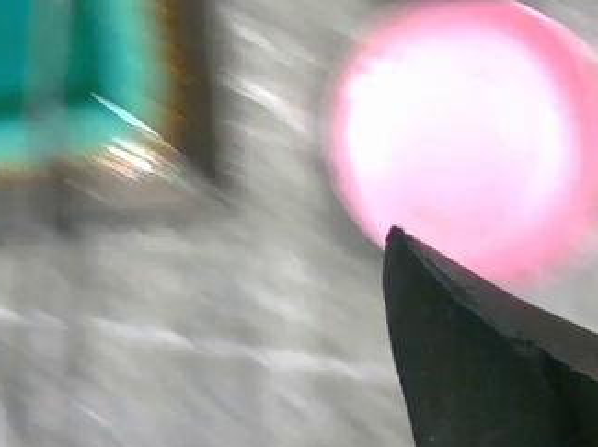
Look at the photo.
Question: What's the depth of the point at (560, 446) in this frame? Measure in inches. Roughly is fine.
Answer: 3 in.

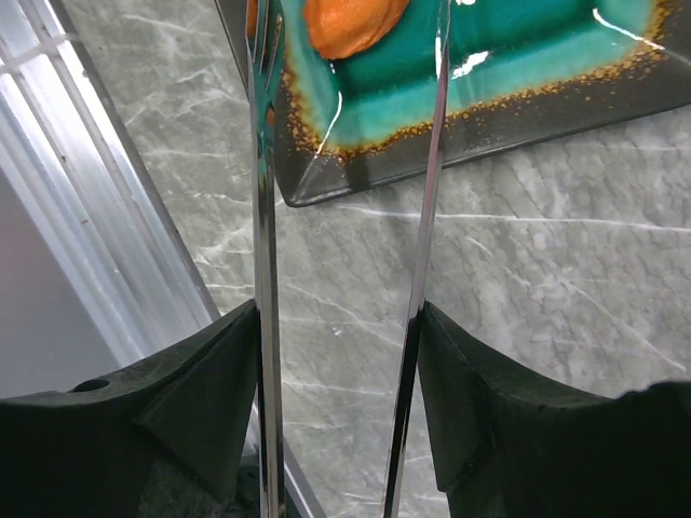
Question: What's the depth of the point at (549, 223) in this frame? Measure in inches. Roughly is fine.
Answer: 9 in.

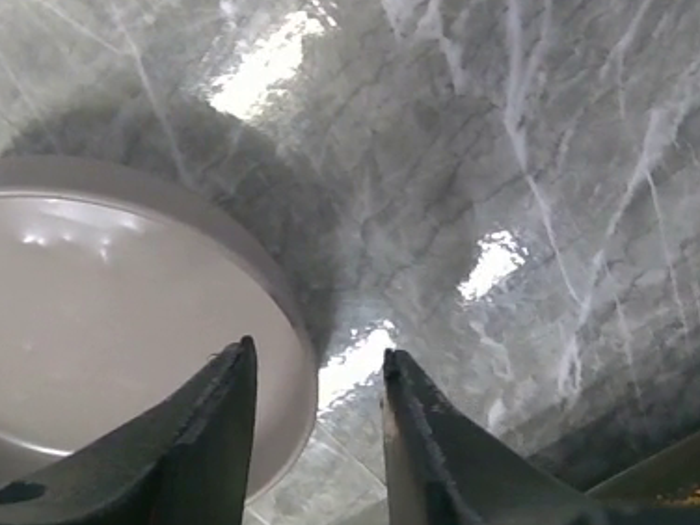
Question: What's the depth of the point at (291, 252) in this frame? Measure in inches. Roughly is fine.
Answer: 7 in.

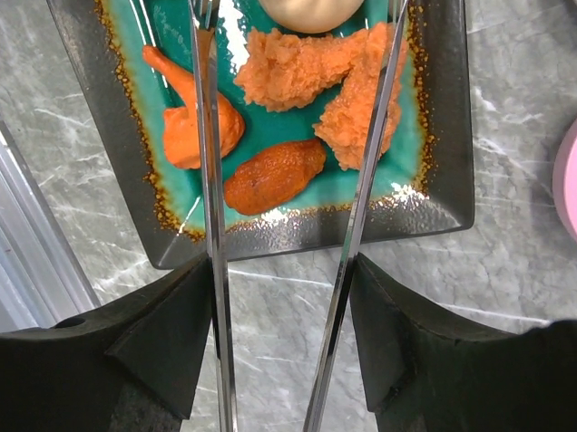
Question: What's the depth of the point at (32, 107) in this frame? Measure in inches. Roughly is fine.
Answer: 10 in.

